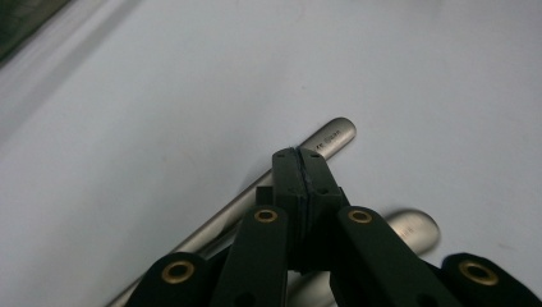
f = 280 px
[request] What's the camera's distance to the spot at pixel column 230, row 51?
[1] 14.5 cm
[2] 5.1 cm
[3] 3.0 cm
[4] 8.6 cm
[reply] [1] 14.5 cm
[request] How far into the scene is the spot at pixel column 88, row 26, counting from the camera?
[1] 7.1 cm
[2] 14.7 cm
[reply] [2] 14.7 cm
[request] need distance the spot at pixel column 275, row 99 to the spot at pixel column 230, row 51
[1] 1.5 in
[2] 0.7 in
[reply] [1] 1.5 in
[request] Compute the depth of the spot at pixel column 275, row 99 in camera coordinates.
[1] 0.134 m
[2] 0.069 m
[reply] [1] 0.134 m
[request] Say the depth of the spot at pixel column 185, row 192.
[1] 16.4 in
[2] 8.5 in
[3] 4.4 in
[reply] [3] 4.4 in
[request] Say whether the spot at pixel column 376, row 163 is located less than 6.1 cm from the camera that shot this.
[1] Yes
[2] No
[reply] [2] No
